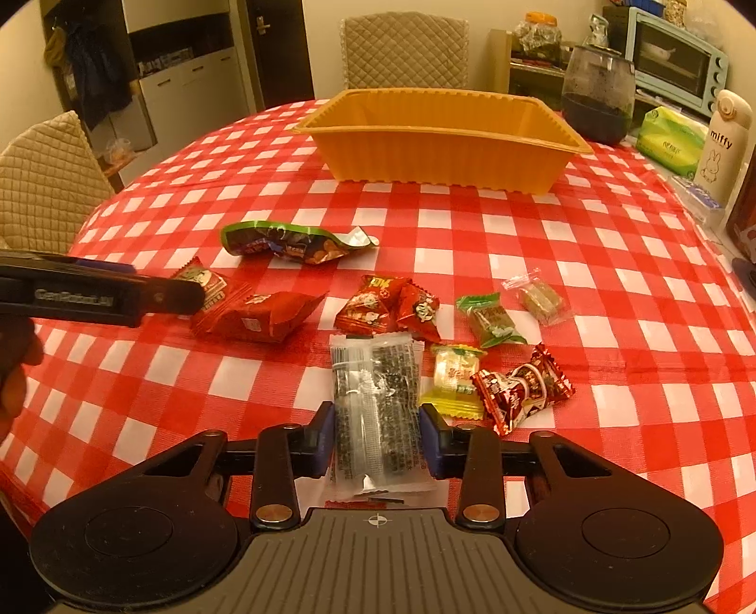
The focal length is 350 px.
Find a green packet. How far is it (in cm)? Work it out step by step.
Position in the image: (311, 243)
Edge pixels: (298, 258), (300, 225)
Apparent size = √((300 − 298)² + (258 − 225)²) = 33 px
Real size ≈ 2.4 cm
Distance from the camera = focal length × real size / apparent size = 350 × 2.4 / 33 = 25.5 cm
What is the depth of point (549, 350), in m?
0.194
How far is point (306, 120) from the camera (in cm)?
30.1
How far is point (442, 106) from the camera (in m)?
0.398
